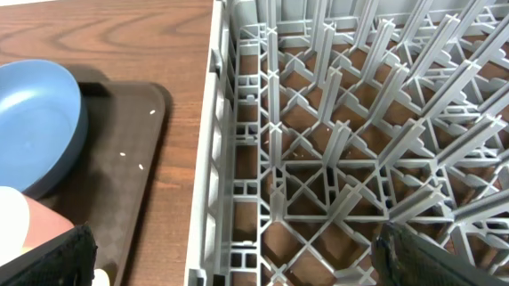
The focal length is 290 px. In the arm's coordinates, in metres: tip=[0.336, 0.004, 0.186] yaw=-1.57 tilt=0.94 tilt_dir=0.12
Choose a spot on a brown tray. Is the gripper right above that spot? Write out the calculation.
Brown tray: pixel (97, 196)
Spot straight below the gripper: (262, 281)
Offset right in the picture ≈ -0.182 m
Offset up in the picture ≈ 0.087 m
Picture right, in the arm's axes = (cos(yaw), sin(yaw)) = (cos(-1.57), sin(-1.57)) = (0.001, -1.000)
Picture up, in the arm's axes = (-sin(yaw), cos(yaw)) = (1.000, 0.001)
Move = offset right × picture right + offset up × picture up = -0.182 × (0.001, -1.000) + 0.087 × (1.000, 0.001) = (0.087, 0.182) m
Goal = tip + move = (0.336, 0.004) + (0.087, 0.182) = (0.423, 0.186) m
Distance to move = √(0.087² + 0.182²) = 0.202 m
Lined up (within 0.02 m)? 0.202 ≥ 0.02, so no
